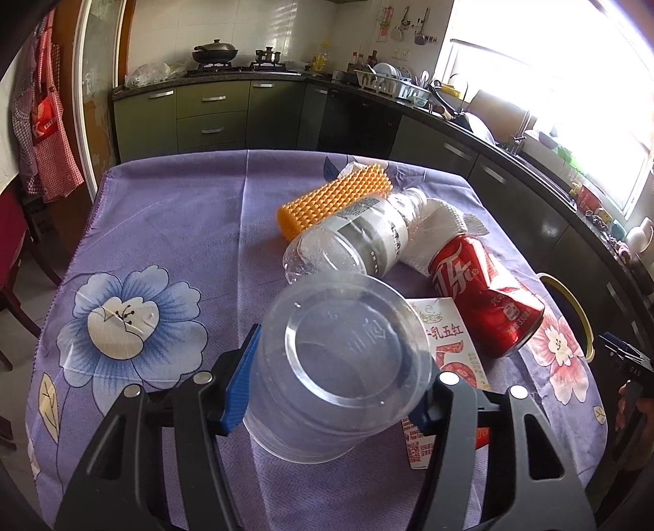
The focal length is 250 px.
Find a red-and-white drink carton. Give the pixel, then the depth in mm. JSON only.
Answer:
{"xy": [454, 347], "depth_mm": 148}

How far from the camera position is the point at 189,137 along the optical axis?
1.276 meters

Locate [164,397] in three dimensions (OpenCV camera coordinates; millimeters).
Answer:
(-54, 44, 64)

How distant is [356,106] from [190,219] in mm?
1266

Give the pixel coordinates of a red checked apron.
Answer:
(45, 123)

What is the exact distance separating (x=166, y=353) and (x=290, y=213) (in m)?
0.156

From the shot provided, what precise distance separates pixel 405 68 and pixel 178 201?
187.0 centimetres

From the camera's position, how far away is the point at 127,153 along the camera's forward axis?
1.080m

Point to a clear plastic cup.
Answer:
[339,368]

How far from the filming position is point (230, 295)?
187mm

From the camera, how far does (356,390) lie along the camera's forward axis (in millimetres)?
71

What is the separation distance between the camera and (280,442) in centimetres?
10.9

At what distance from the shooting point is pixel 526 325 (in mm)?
147

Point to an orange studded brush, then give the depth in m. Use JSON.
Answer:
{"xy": [331, 200], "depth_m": 0.240}

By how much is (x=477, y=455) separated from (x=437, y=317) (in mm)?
118

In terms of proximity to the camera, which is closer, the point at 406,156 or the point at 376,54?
the point at 406,156

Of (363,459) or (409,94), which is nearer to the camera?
(363,459)

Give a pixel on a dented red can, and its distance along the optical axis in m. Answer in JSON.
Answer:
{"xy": [487, 302], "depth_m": 0.171}

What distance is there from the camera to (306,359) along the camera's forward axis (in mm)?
75

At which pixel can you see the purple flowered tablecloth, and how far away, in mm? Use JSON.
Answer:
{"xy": [172, 213], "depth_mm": 243}

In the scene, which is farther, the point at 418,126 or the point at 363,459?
the point at 418,126

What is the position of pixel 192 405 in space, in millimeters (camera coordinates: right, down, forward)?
(-39, 40, 58)

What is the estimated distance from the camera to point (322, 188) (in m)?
0.245
